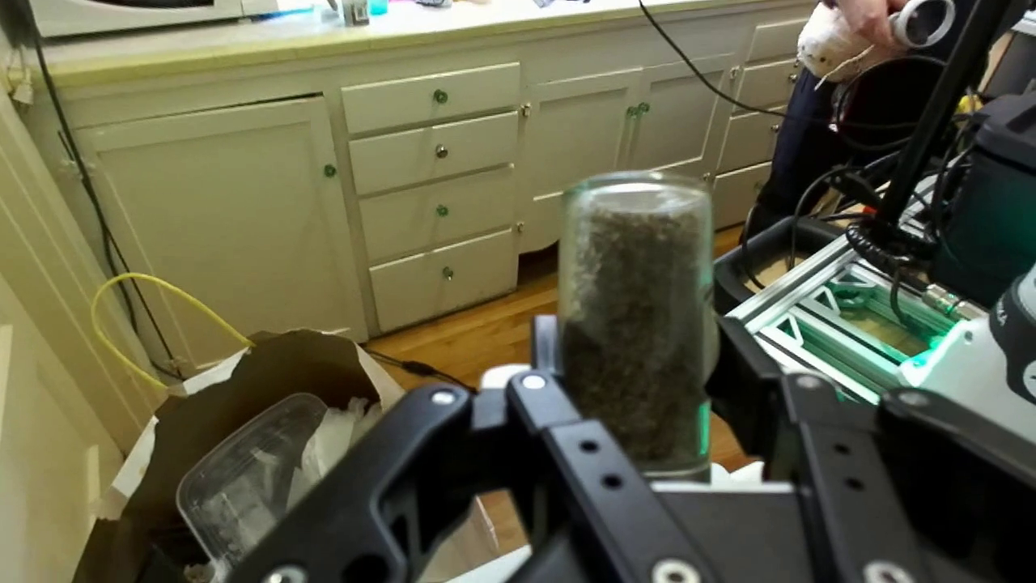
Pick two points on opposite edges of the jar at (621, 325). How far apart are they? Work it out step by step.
Real size ≈ 4.1 cm
Endpoints: (558, 329), (714, 321)
Size in the image = sqrt((714 - 558)^2 + (329 - 321)^2) = 156 px
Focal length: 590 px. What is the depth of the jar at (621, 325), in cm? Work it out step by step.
Distance from the camera = focal length * real size / size in the image = 590 * 4.1 / 156 = 15.5 cm
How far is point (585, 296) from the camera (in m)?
0.15
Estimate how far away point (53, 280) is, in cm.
116.7
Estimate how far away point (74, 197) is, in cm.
121.9
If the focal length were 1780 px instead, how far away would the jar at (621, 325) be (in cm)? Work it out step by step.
Distance from the camera = focal length * real size / size in the image = 1780 * 4.1 / 156 = 46.8 cm
